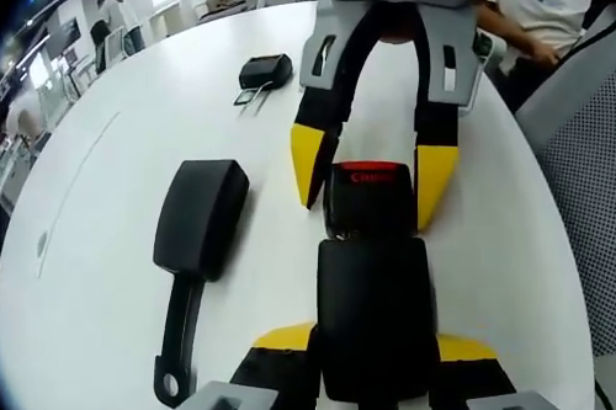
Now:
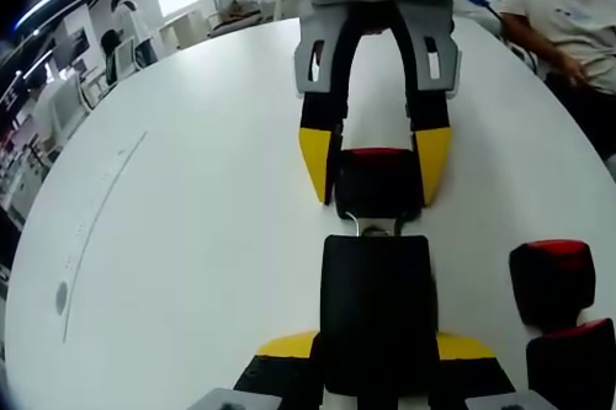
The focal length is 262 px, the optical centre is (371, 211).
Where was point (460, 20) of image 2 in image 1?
hidden
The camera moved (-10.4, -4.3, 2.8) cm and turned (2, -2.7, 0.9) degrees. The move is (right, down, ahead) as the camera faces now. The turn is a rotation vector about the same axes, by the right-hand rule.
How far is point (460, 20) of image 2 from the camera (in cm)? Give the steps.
Match in image 1: hidden, so can't triangulate
Depth by eye ≈ 48.2 cm
